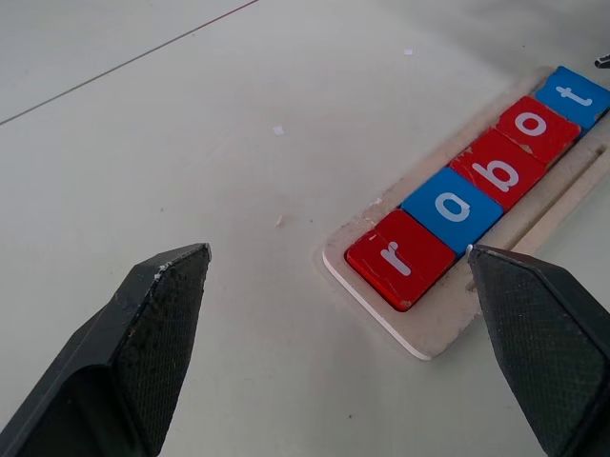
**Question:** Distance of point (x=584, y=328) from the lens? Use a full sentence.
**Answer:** Point (x=584, y=328) is at a depth of 6 centimetres.

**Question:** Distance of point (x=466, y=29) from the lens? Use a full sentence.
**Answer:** Point (x=466, y=29) is at a depth of 21 centimetres.

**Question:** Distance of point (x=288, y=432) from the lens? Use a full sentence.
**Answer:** Point (x=288, y=432) is at a depth of 12 centimetres.

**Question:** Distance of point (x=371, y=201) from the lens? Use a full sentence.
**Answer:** Point (x=371, y=201) is at a depth of 17 centimetres.

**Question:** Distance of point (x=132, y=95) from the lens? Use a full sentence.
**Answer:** Point (x=132, y=95) is at a depth of 19 centimetres.

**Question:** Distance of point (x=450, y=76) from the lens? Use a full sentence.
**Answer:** Point (x=450, y=76) is at a depth of 20 centimetres.

